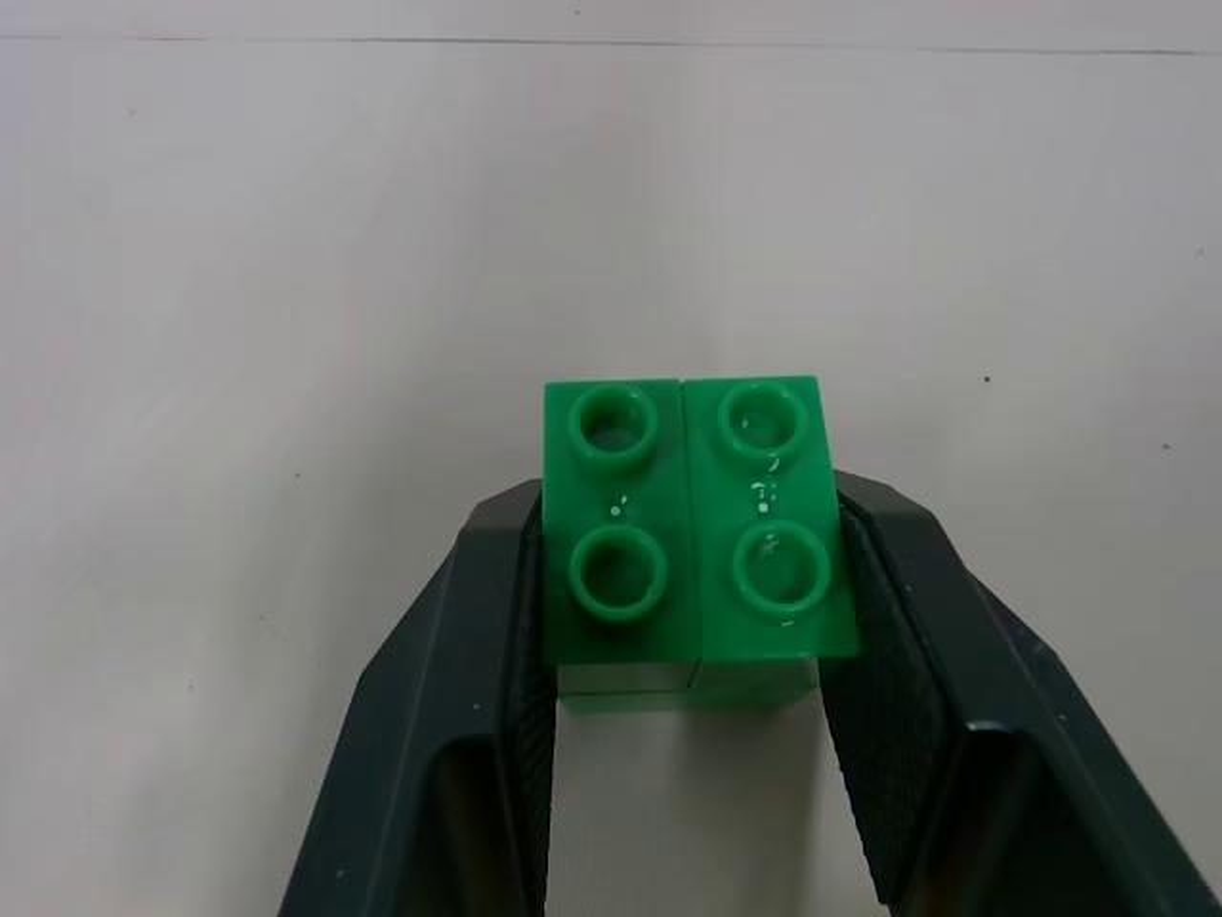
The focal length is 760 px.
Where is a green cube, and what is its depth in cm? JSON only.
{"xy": [697, 472], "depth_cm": 8.3}
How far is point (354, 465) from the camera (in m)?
0.13
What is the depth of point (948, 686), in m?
0.06
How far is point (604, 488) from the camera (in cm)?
8.3
